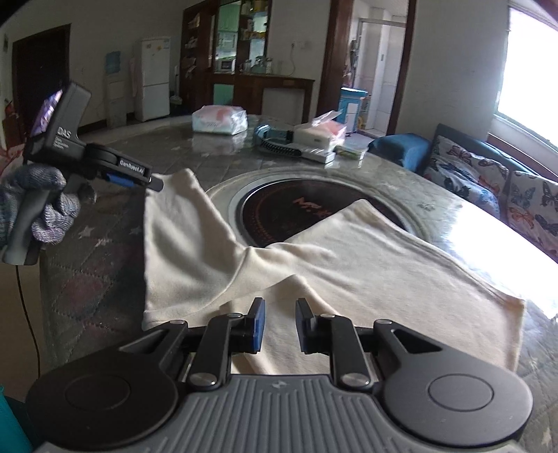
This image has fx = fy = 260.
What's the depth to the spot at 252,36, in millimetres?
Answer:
2488 mm
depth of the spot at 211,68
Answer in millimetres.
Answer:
3415 mm
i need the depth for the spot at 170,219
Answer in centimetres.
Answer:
28.6 cm
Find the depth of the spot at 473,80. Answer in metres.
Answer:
1.222 m
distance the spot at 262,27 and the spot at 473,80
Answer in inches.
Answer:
96.2 in
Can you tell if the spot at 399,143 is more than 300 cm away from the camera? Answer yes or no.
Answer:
no
